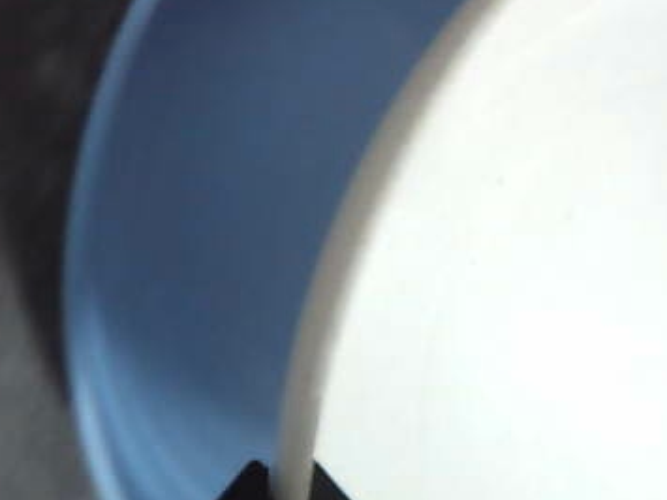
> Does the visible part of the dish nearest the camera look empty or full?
It looks empty
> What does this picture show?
A close-up of a round white dish partly covering a blue dish, with a dark surface behind them.
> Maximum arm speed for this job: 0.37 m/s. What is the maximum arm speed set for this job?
The maximum arm speed is 0.37 m/s.
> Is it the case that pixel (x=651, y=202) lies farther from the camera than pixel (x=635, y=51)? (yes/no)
Yes.
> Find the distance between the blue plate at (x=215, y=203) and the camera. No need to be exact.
174 mm.
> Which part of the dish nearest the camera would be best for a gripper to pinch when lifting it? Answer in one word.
Rim
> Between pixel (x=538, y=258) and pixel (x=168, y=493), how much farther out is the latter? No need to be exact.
45 mm.
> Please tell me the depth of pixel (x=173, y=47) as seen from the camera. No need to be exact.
162 mm.
